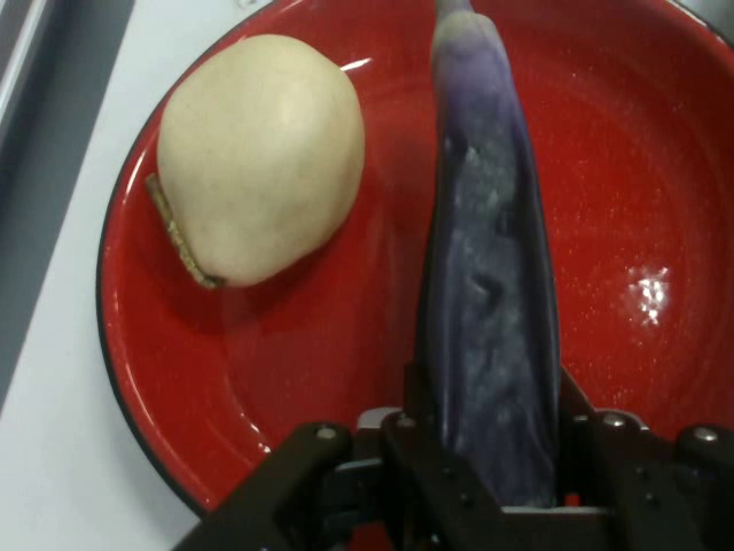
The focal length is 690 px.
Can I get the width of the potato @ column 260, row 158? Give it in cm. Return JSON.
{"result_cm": 8}
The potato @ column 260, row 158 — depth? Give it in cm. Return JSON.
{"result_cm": 23}
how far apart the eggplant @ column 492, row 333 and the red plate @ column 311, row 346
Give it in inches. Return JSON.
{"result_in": 5}
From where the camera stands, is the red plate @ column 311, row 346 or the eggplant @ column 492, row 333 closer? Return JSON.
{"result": "eggplant"}
